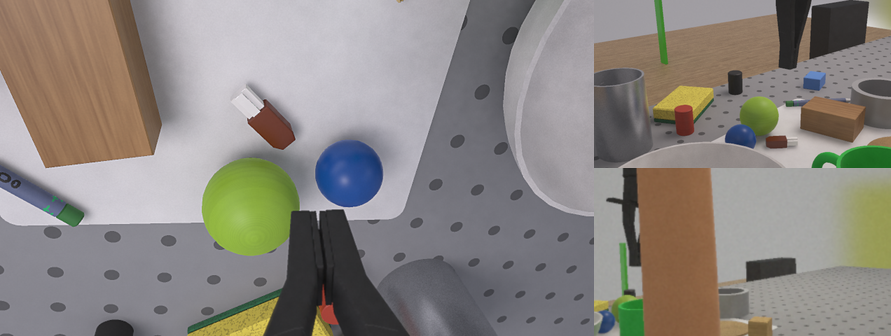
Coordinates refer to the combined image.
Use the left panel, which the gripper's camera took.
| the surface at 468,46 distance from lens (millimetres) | 237 |
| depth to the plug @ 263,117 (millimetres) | 224 |
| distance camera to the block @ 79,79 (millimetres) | 174 |
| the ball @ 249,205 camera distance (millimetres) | 207 |
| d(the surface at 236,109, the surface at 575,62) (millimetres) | 209 |
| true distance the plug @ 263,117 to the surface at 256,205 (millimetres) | 50 |
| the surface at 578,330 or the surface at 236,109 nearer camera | surface at 236,109 |
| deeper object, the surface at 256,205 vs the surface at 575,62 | surface at 575,62 |
